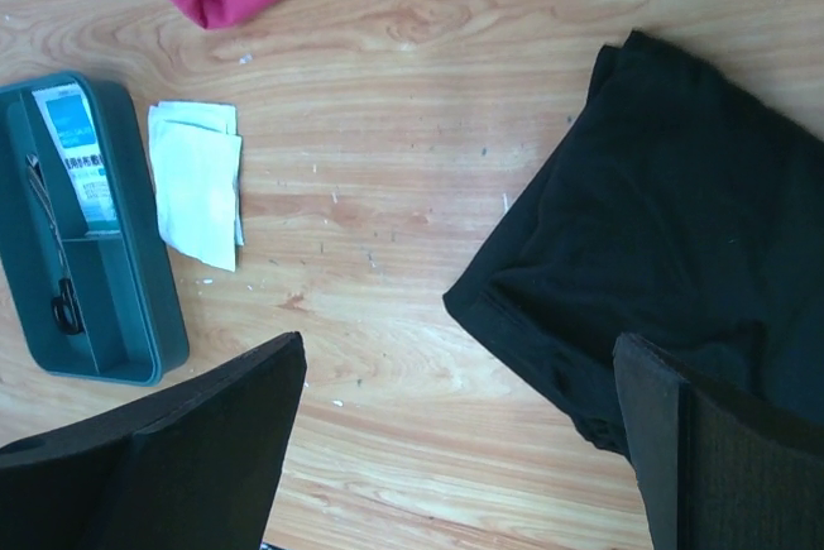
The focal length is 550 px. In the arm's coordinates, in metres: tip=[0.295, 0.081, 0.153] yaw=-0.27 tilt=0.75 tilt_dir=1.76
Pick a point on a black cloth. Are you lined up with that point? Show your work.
Black cloth: pixel (771, 276)
Spot straight below the gripper: (555, 271)
Gap right in the image ≈ 0.085 m
Gap up in the image ≈ 0.006 m
Image right, in the arm's axes = (cos(yaw), sin(yaw)) = (cos(-0.27), sin(-0.27)) = (0.964, -0.267)
Image up, in the arm's axes = (-sin(yaw), cos(yaw)) = (0.267, 0.964)
Move = gap right · image right + gap up · image up = 0.085 · (0.964, -0.267) + 0.006 · (0.267, 0.964) = (0.084, -0.017) m
Goal = tip + move = (0.295, 0.081) + (0.084, -0.017) = (0.379, 0.064) m
Distance to move = √(0.084² + (-0.017)²) = 0.086 m
Lined up (within 0.02 m)? 0.086 ≥ 0.02, so no
